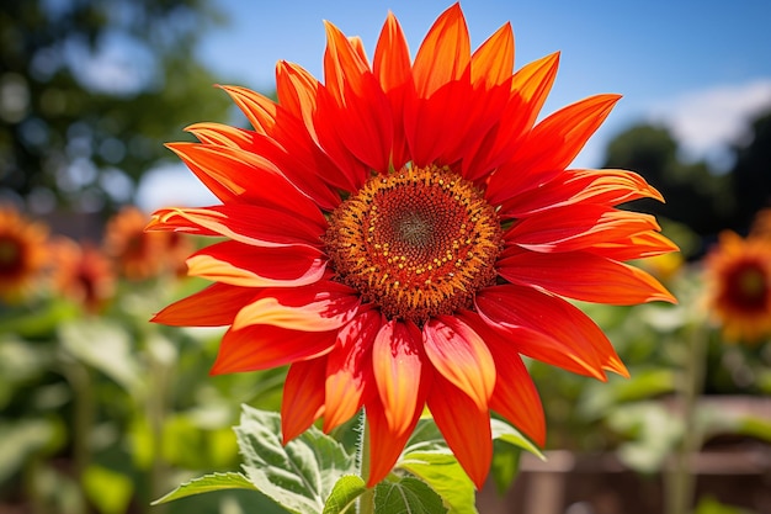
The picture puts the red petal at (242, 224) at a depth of 15 inches.
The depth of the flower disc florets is 17 inches.
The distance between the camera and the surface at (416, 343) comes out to 15 inches.
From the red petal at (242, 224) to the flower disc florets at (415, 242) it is 3 inches.
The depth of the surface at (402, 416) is 14 inches.
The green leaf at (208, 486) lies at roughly 15 inches from the camera.
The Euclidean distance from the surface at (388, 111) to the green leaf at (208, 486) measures 5 inches.
